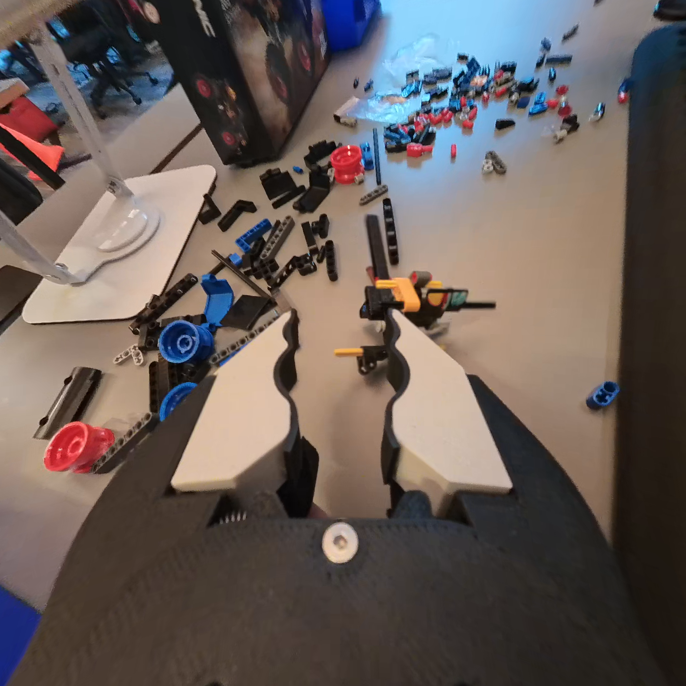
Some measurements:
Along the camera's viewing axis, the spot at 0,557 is 7.1 inches out.
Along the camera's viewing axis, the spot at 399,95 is 13.5 inches out.
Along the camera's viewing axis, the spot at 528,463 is 2.6 inches out.
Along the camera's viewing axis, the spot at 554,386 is 6.3 inches out.
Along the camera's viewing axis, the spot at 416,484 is 2.7 inches out.
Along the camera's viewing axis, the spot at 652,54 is 10.1 inches out.
